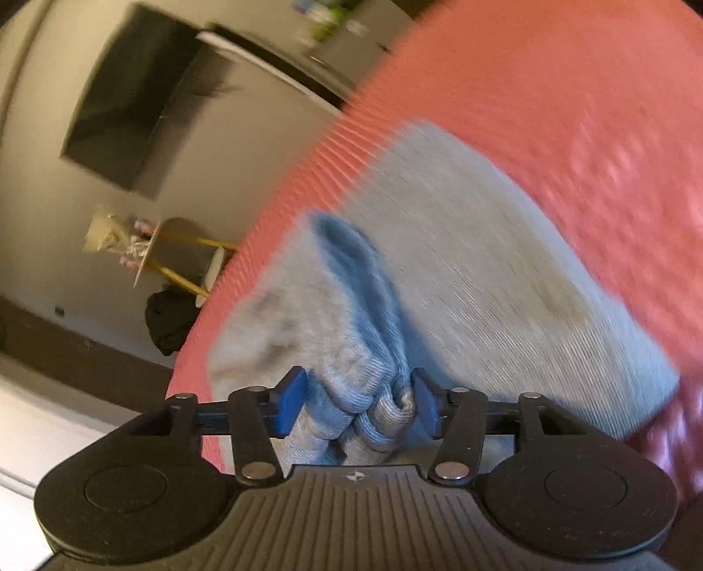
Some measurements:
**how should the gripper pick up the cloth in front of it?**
pinch a raised fold firmly between the fingers and lift slowly so it doesn't slip or snag.

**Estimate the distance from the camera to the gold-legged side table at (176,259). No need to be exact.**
75 inches

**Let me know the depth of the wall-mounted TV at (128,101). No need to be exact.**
47 inches

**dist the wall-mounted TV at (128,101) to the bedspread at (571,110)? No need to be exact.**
76 inches

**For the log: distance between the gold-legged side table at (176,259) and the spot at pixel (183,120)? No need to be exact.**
35 inches

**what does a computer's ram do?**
holds data in use temporarily

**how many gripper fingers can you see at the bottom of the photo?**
there are two gripper fingers.

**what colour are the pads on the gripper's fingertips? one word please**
blue

